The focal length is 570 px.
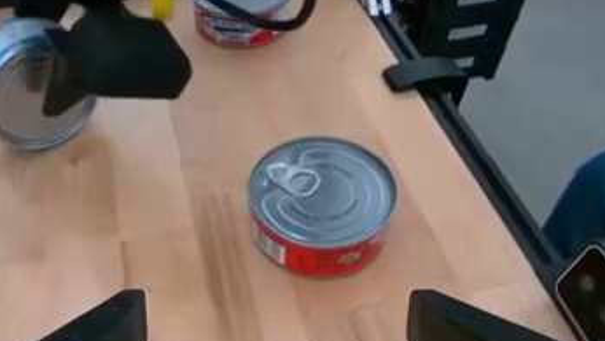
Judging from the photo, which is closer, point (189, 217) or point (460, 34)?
point (189, 217)

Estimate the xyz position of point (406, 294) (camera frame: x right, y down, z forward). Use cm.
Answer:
(5.8, 7.1, 32.5)

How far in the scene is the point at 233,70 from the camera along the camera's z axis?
1.521ft

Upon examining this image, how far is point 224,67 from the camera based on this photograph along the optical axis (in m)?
0.467

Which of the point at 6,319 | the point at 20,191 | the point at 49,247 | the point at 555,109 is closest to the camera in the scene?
the point at 6,319

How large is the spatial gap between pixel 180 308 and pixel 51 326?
74 mm

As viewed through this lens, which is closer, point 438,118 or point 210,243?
point 210,243

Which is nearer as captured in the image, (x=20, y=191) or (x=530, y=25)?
(x=20, y=191)

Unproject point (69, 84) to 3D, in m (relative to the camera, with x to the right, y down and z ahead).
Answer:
(-0.143, -0.053, 0.336)

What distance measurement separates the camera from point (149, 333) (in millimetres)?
297

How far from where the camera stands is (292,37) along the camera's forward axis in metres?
0.500

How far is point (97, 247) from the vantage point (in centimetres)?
33.5

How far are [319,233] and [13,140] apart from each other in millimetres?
217

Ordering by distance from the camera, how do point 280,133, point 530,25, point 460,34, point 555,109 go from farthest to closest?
point 530,25 → point 555,109 → point 460,34 → point 280,133

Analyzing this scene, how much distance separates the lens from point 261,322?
306 mm

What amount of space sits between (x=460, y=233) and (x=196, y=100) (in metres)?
0.214

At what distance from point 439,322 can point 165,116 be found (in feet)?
1.166

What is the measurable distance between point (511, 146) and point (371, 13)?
48.39 inches

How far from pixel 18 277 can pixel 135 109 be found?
0.161 metres

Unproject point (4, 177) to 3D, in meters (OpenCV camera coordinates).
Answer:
(-0.207, 0.004, 0.372)

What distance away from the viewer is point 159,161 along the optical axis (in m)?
0.389

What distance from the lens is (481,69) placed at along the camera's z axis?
0.748 metres

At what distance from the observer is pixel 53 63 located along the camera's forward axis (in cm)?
34.0
